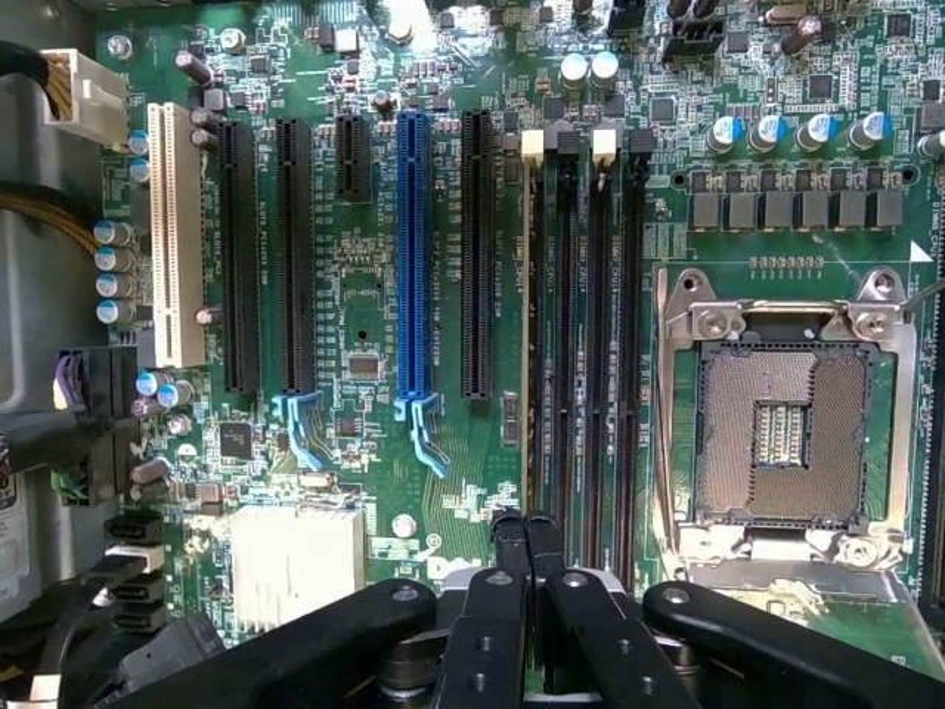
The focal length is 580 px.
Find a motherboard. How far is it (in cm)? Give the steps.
Pixel: (588, 262)
Edge pixels: (112, 338), (935, 338)
Span in pixels = 935 - 112 = 823 px
True span: about 27.4 cm
Distance = focal length * true span / span in pixels = 580 * 27.4 / 823 = 19.3 cm
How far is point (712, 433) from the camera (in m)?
0.184
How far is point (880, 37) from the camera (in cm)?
17.2
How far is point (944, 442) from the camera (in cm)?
17.4
